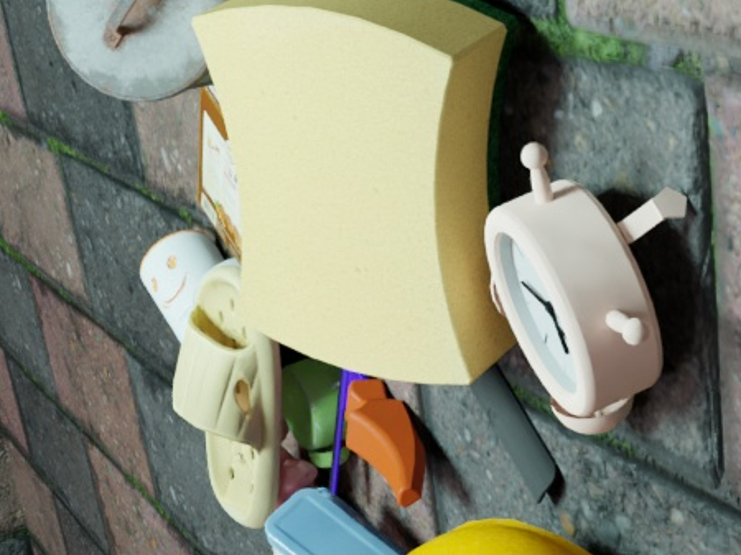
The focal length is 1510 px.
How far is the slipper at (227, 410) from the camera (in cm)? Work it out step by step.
Opposite edges: (229, 259), (244, 526)
Physical size across the line of sight ≈ 23.4 cm
Size in pixels = √((244 − 229)² + (526 − 259)²) = 267 px
Distance = focal length × physical size / size in pixels = 1510 × 23.4 / 267 = 132.3 cm
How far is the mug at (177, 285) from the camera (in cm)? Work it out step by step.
Opposite edges: (209, 233), (164, 319)
Physical size across the line of sight ≈ 9.7 cm
Size in pixels = √((209 − 164)² + (319 − 233)²) = 97 px
Distance = focal length × physical size / size in pixels = 1510 × 9.7 / 97 = 151.0 cm
